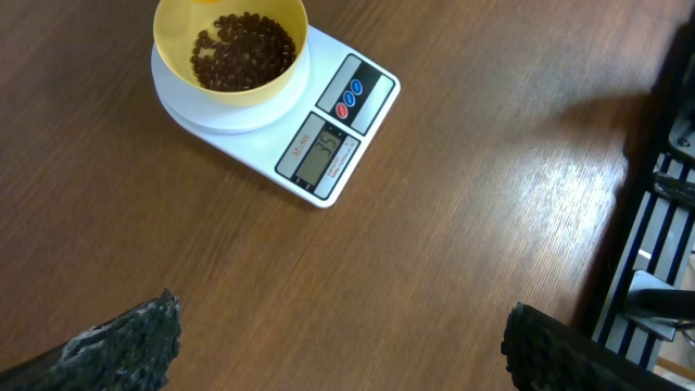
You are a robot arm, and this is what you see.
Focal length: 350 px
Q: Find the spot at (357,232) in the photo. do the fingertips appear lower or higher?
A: lower
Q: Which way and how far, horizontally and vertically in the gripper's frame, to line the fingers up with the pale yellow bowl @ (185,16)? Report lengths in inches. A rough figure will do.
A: left 5 inches, up 3 inches
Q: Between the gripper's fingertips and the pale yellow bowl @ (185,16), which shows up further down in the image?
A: the gripper's fingertips
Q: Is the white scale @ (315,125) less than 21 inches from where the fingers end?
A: yep
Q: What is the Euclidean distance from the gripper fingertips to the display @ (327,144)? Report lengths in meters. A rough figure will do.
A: approx. 0.25 meters
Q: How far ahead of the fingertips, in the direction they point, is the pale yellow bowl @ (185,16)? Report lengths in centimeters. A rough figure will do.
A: approx. 26 centimeters
